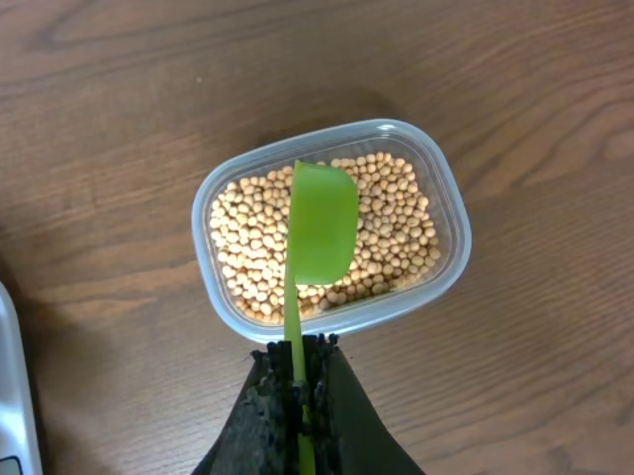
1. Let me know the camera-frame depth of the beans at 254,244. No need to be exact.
26cm
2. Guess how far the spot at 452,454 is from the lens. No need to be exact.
30cm
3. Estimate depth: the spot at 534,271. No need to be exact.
33cm
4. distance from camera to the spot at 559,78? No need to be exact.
36cm
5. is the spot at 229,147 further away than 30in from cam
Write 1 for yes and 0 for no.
0
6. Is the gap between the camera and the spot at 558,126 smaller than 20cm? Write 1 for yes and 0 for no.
0
